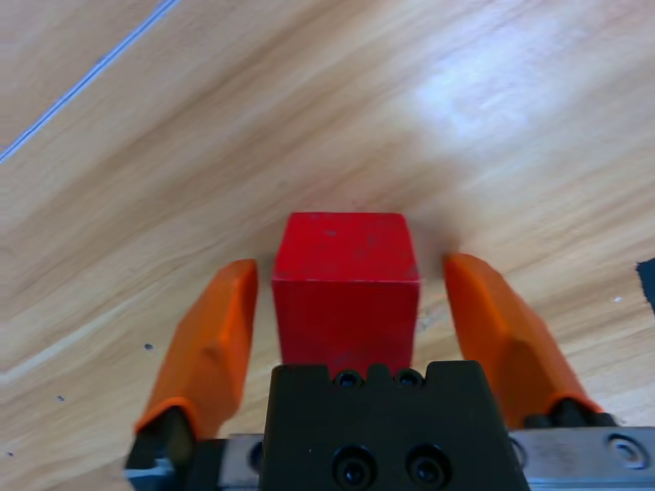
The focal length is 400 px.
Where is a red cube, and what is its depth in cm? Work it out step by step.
Position in the image: (345, 297)
Edges: (273, 294), (419, 294)
Apparent size = 419 - 273 = 146 px
Physical size ≈ 4.0 cm
Distance from the camera = focal length * physical size / apparent size = 400 * 4.0 / 146 = 11.0 cm
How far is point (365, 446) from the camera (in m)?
0.060
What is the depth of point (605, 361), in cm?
17.1
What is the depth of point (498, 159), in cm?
12.7
